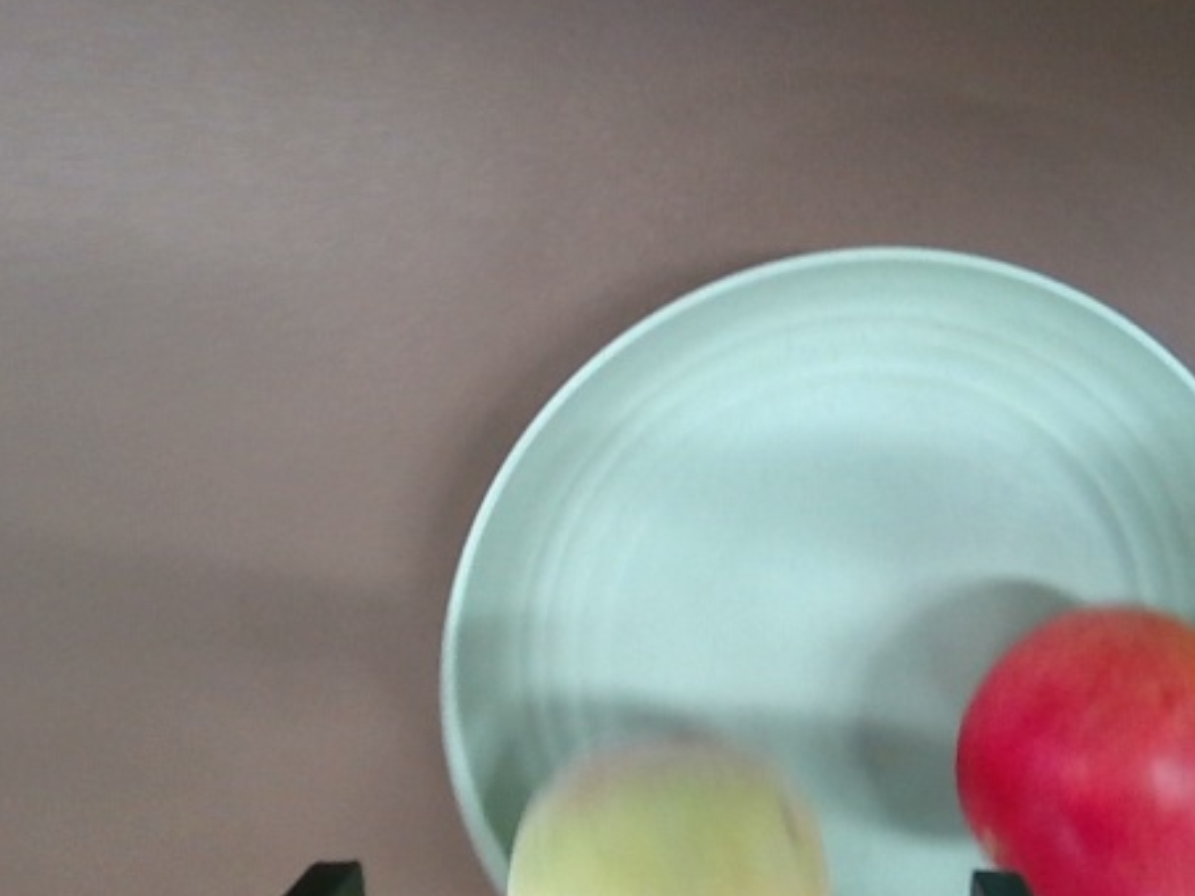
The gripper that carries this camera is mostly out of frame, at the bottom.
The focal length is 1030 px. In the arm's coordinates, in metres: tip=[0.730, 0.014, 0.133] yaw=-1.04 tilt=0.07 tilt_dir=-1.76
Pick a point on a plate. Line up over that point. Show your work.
Plate: pixel (873, 466)
Going straight down, the gripper lands at: (677, 658)
Offset right in the image ≈ 0.056 m
Offset up in the image ≈ 0.053 m
Image right, in the arm's axes = (cos(yaw), sin(yaw)) = (cos(-1.04), sin(-1.04)) = (0.506, -0.862)
Image up, in the arm's axes = (-sin(yaw), cos(yaw)) = (0.862, 0.506)
Move = offset right × image right + offset up × image up = 0.056 × (0.506, -0.862) + 0.053 × (0.862, 0.506) = (0.074, -0.021) m
Target = tip + move = (0.730, 0.014) + (0.074, -0.021) = (0.804, -0.007) m
Distance to move = √(0.074² + (-0.021)²) = 0.077 m
Lined up before moving (within 0.02 m)? 0.077 ≥ 0.02, so no
